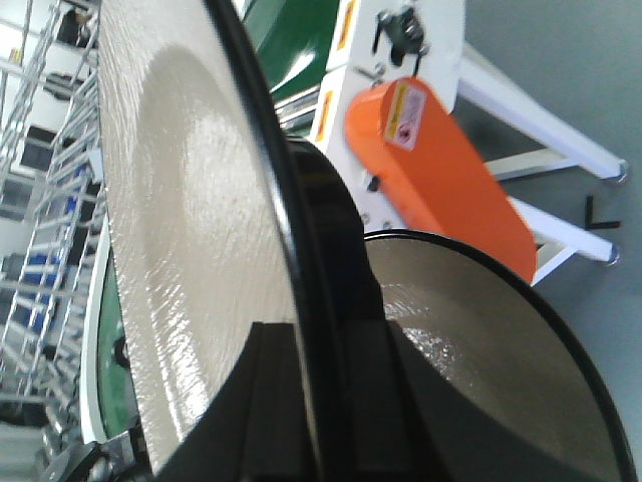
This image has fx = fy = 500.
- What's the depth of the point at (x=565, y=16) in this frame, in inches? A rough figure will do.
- 58 inches
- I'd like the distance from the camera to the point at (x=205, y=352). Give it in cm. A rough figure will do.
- 20 centimetres
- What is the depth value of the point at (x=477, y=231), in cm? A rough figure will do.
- 69 centimetres
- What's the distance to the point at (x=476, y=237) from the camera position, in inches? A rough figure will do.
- 27 inches
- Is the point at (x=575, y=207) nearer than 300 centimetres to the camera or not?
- yes
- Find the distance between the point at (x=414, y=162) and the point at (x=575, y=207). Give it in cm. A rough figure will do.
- 91 centimetres
